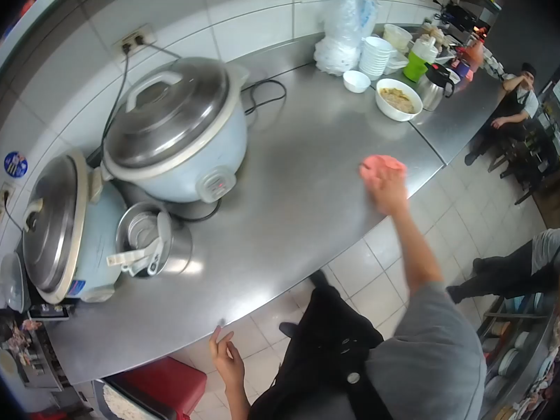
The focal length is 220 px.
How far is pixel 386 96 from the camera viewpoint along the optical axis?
649mm

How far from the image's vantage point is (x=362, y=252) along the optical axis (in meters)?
1.390

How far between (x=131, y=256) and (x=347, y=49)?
95.7 centimetres

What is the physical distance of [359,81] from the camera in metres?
0.665

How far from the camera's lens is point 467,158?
153.5 centimetres

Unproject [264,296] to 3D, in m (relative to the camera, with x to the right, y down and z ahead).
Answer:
(-0.042, 0.231, 0.539)

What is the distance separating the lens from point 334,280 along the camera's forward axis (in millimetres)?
1277

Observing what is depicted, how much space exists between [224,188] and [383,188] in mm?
425

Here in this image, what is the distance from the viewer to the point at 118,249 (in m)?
0.454

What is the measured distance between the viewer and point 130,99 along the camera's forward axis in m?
0.336

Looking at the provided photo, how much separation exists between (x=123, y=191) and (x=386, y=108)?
37.00 inches

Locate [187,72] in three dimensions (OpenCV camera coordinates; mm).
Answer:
(-211, -307, 378)

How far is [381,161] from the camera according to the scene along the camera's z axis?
0.590 metres

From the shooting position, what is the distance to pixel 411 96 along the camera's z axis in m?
0.626

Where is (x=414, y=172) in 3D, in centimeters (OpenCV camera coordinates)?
(51.6, -14.3, 70.5)
